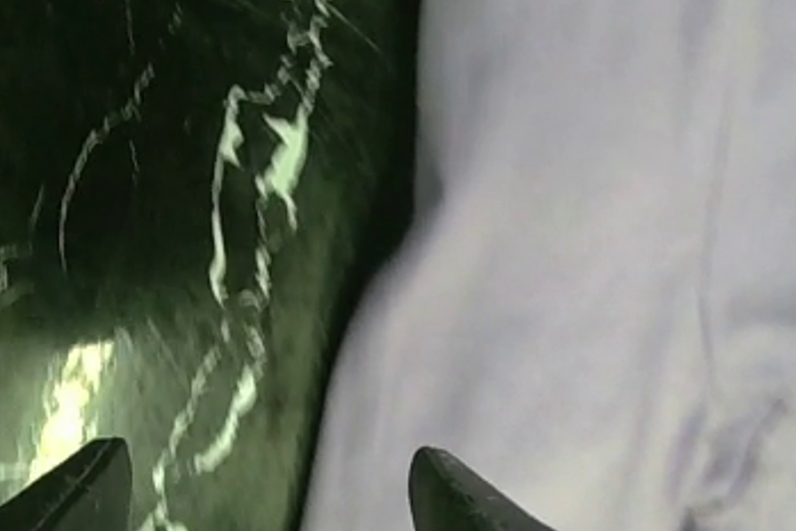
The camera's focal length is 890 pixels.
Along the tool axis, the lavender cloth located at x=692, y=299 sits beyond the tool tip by 7.1 centimetres.
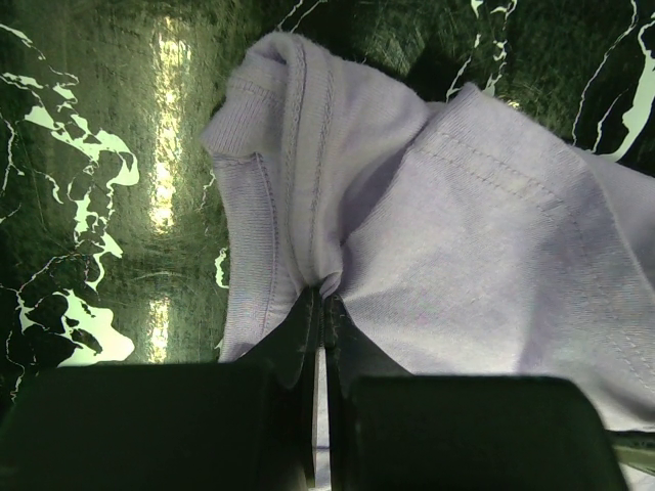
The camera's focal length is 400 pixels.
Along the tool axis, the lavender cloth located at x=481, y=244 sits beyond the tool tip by 0.8 centimetres.
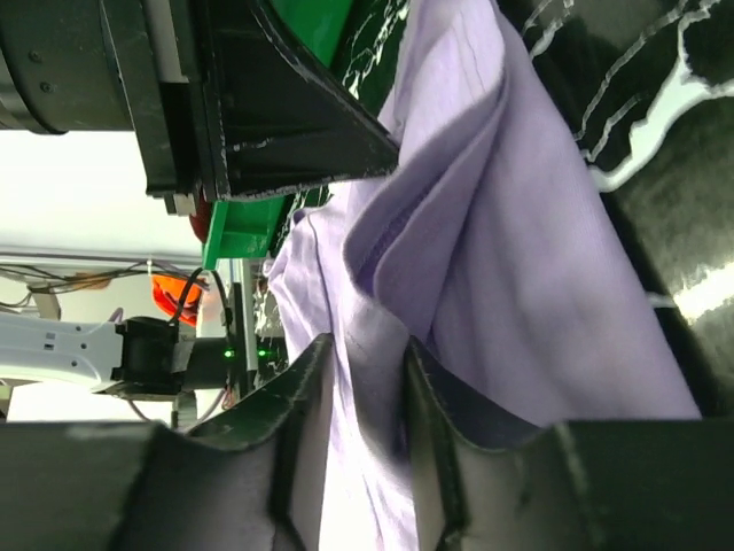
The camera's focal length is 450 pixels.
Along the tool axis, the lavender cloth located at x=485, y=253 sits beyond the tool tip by 2.1 centimetres.
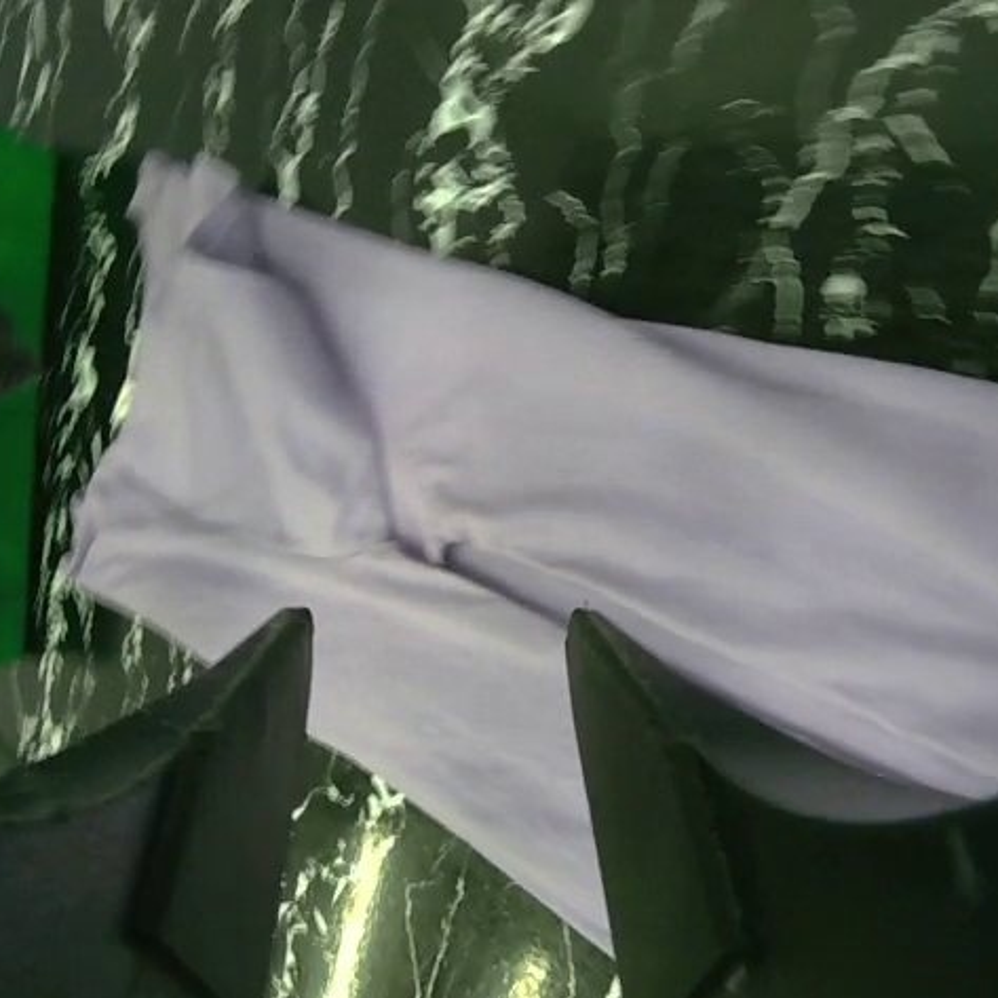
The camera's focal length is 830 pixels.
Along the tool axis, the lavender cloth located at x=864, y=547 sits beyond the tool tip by 7.3 centimetres.
